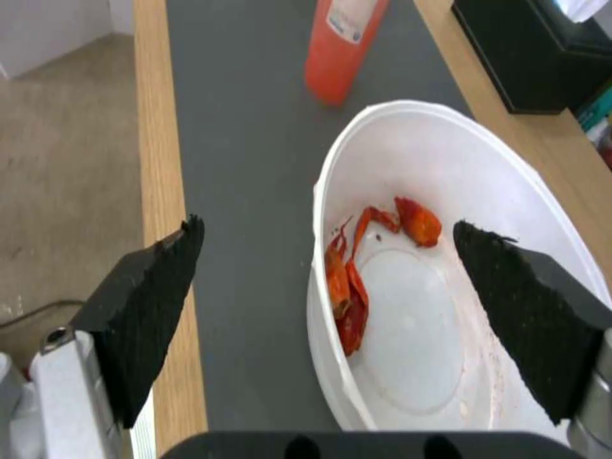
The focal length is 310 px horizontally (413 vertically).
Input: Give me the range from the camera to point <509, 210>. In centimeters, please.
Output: The camera is 27 cm from point <509, 210>.
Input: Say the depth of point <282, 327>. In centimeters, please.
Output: Roughly 26 cm from the viewpoint.
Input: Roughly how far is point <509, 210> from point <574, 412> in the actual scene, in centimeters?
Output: It comes to 23 cm.
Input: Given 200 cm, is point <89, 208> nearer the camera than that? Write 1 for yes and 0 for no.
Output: 1
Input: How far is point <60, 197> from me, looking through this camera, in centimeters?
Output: Roughly 99 cm.
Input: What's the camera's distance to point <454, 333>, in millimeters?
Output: I'd estimate 294 mm.
